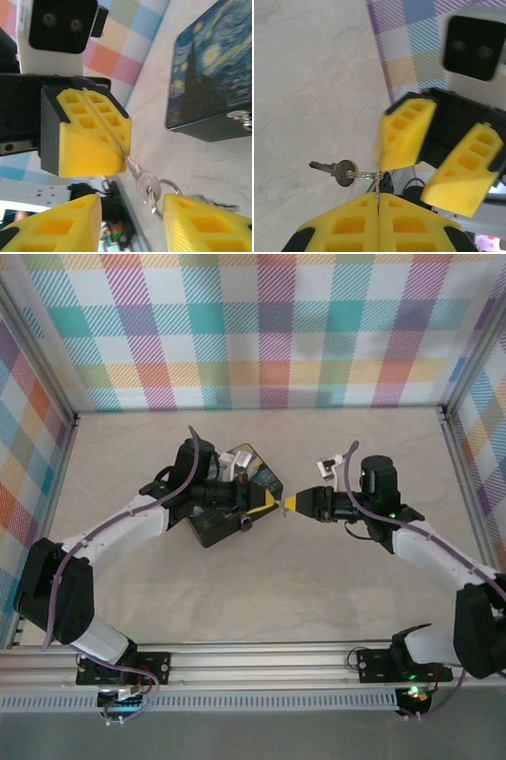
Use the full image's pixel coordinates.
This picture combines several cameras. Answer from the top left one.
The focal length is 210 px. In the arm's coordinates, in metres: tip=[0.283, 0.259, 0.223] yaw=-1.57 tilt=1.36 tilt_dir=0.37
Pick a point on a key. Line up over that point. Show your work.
Key: pixel (140, 178)
Spot straight below the gripper: (152, 208)
Offset right in the image ≈ -0.001 m
Offset up in the image ≈ 0.014 m
Image right, in the arm's axes = (cos(yaw), sin(yaw)) = (cos(-1.57), sin(-1.57)) = (0.001, -1.000)
Image up, in the arm's axes = (-sin(yaw), cos(yaw)) = (1.000, 0.001)
Move = offset right * image right + offset up * image up = -0.001 * (0.001, -1.000) + 0.014 * (1.000, 0.001) = (0.014, 0.001) m
New position = tip + move = (0.283, 0.259) + (0.014, 0.001) = (0.297, 0.260) m
Length of the move = sqrt(0.014^2 + 0.001^2) = 0.014 m
Lined up before moving (within 0.02 m)? 0.014 < 0.02, so yes
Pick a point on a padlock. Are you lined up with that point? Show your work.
Padlock: pixel (249, 122)
Spot straight below the gripper: (152, 208)
Offset right in the image ≈ -0.001 m
Offset up in the image ≈ 0.114 m
Image right, in the arm's axes = (cos(yaw), sin(yaw)) = (cos(-1.57), sin(-1.57)) = (0.001, -1.000)
Image up, in the arm's axes = (-sin(yaw), cos(yaw)) = (1.000, 0.001)
Move = offset right * image right + offset up * image up = -0.001 * (0.001, -1.000) + 0.114 * (1.000, 0.001) = (0.114, 0.001) m
New position = tip + move = (0.283, 0.259) + (0.114, 0.001) = (0.397, 0.260) m
Length of the move = sqrt(0.114^2 + 0.001^2) = 0.114 m
Lined up (within 0.02 m)? 0.114 >= 0.02, so no
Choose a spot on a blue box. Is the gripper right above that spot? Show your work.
Blue box: pixel (236, 63)
Spot straight below the gripper: (152, 208)
Offset right in the image ≈ 0.027 m
Offset up in the image ≈ 0.167 m
Image right, in the arm's axes = (cos(yaw), sin(yaw)) = (cos(-1.57), sin(-1.57)) = (0.001, -1.000)
Image up, in the arm's axes = (-sin(yaw), cos(yaw)) = (1.000, 0.001)
Move = offset right * image right + offset up * image up = 0.027 * (0.001, -1.000) + 0.167 * (1.000, 0.001) = (0.167, -0.027) m
New position = tip + move = (0.283, 0.259) + (0.167, -0.027) = (0.450, 0.232) m
Length of the move = sqrt(0.167^2 + (-0.027)^2) = 0.169 m
Lined up (within 0.02 m)? 0.169 >= 0.02, so no
